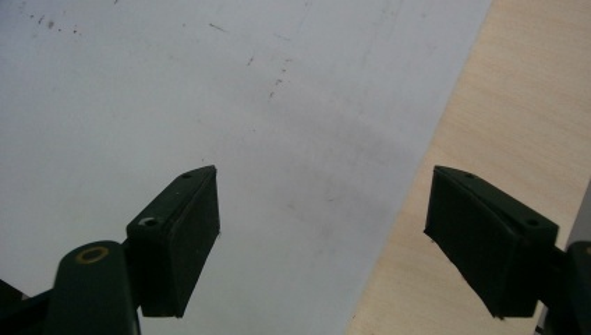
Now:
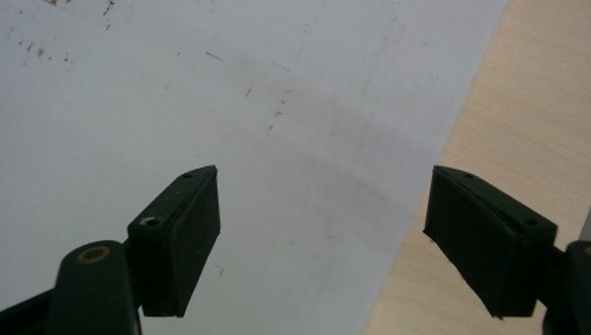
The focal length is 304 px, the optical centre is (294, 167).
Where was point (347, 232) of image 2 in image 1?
[346, 196]
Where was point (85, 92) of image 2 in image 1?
[92, 62]
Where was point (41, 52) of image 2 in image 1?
[51, 24]
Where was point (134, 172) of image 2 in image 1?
[137, 137]
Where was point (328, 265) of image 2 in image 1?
[326, 229]
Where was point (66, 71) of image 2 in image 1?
[74, 42]
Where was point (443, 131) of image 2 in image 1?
[441, 99]
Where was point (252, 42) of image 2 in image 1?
[255, 14]
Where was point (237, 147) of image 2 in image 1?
[238, 113]
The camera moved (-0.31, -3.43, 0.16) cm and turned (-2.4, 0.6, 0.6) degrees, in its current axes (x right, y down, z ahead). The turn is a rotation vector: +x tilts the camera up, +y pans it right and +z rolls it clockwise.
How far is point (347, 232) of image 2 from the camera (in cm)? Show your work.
Same point in image 1: (346, 196)
Lens distortion: small
Corrected for the turn = (346, 196) rotated by (2.4, -0.6, -0.6) degrees = (343, 183)
Parallax in y = 183 - 232 = -49 px
Pixels from centre = 183 - 167 = 16 px
Depth = (focal length * move down - pixels from centre * move ahead) / parallax = (304 * (-3.43) - 16 * 0.16) / (-49) = (-1042.72 - 2.56) / (-49) = -1045.28 / (-49) = 21.3 cm
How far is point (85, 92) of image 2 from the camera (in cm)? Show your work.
Same point in image 1: (92, 62)
Lens distortion: small
Corrected for the turn = (92, 62) rotated by (2.4, -0.6, -0.6) degrees = (83, 49)
Parallax in y = 49 - 92 = -43 px
Pixels from centre = 49 - 167 = -118 px
Depth = (focal length * move down - pixels from centre * move ahead) / parallax = (304 * (-3.43) - (-118) * 0.16) / (-43) = (-1042.72 - (-18.88)) / (-43) = -1023.84 / (-43) = 23.8 cm
